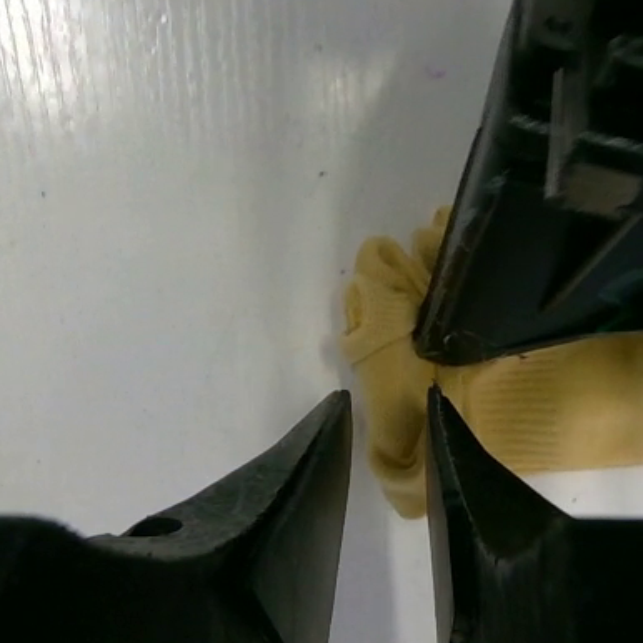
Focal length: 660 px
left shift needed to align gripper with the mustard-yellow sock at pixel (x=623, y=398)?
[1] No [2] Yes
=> [1]
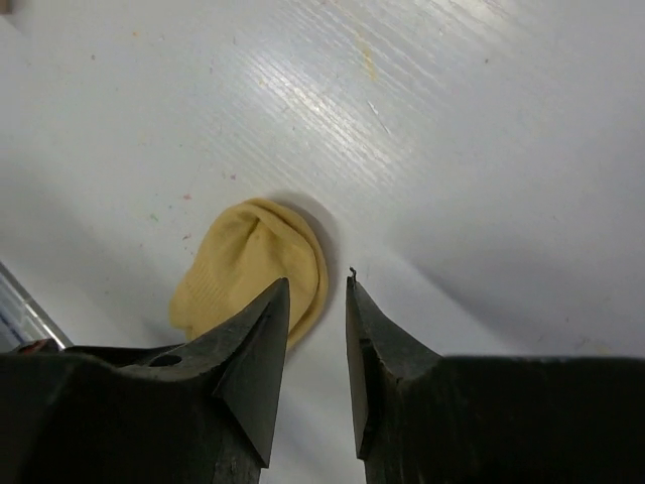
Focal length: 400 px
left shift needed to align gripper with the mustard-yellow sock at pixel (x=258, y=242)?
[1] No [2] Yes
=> [2]
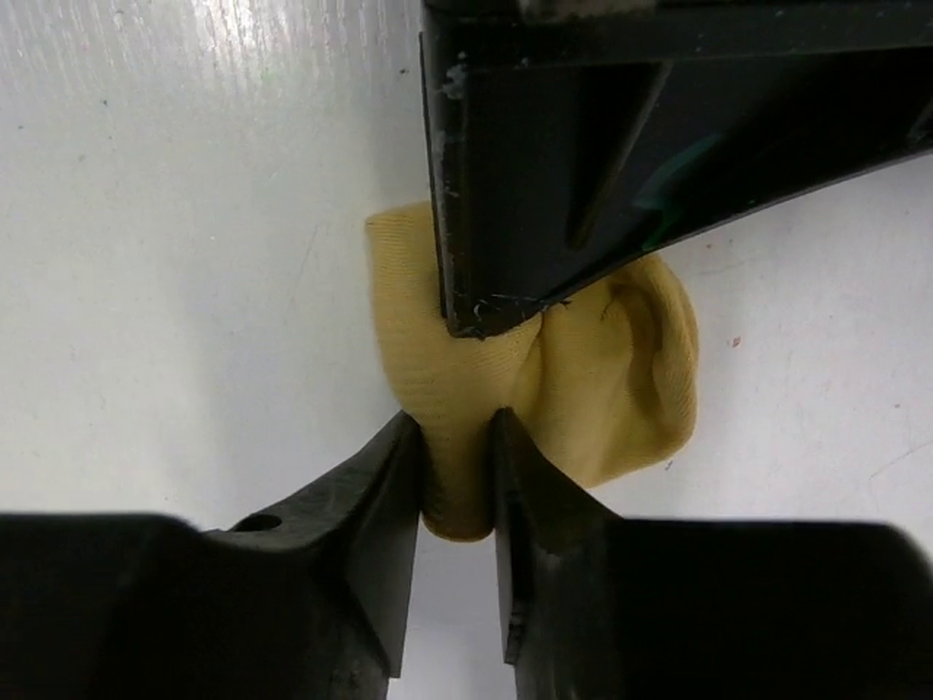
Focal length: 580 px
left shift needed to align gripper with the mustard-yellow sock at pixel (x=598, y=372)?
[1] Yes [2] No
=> [2]
